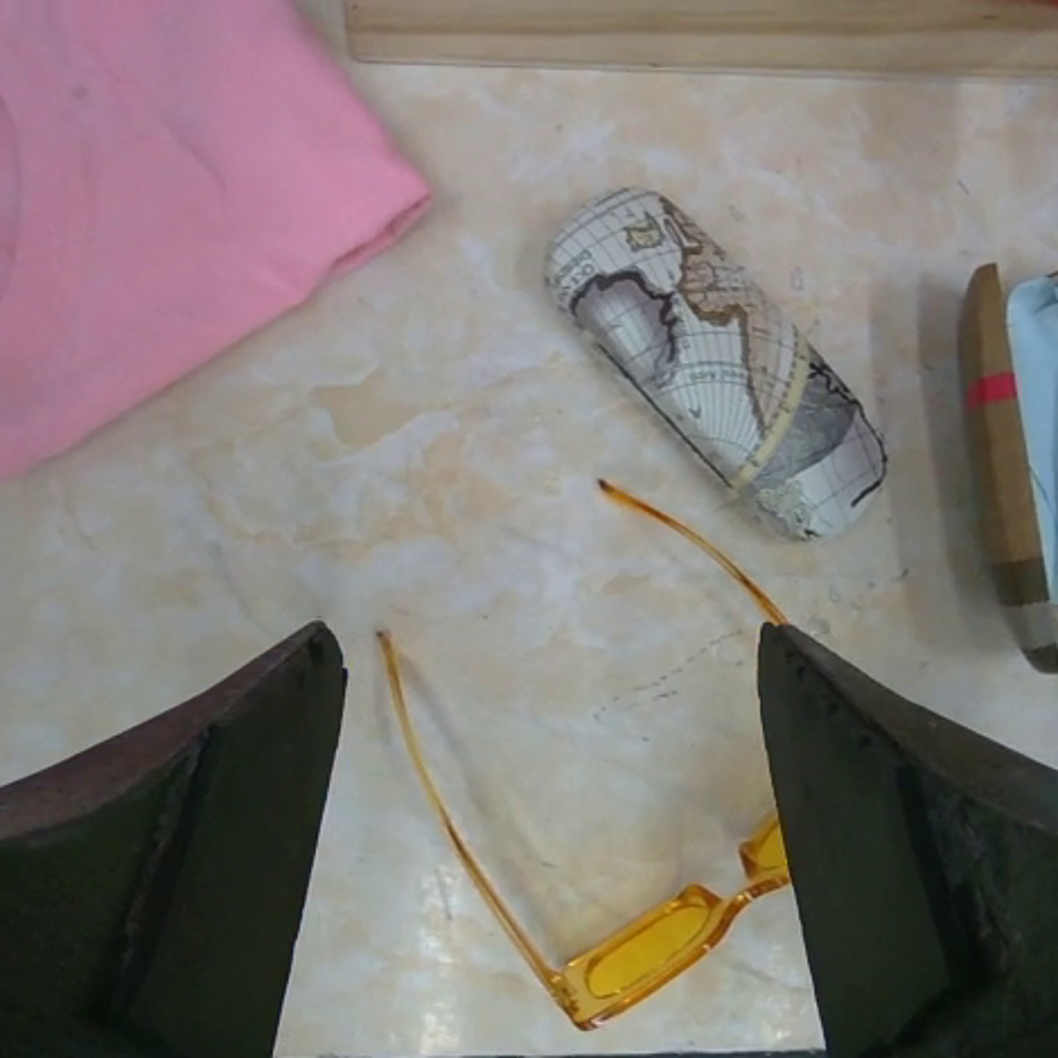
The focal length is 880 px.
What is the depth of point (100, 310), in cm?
31.5
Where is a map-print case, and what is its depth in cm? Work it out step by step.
Pixel: (641, 280)
Edges: (578, 214), (863, 510)
Size in pixels = √((863 - 578)² + (510 - 214)²) = 411 px
True size ≈ 15.4 cm
Depth = focal length · true size / size in pixels = 880 · 15.4 / 411 = 33.0 cm
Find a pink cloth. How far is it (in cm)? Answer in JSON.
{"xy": [156, 168], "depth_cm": 32.0}
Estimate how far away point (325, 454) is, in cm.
34.1
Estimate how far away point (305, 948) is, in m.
0.322
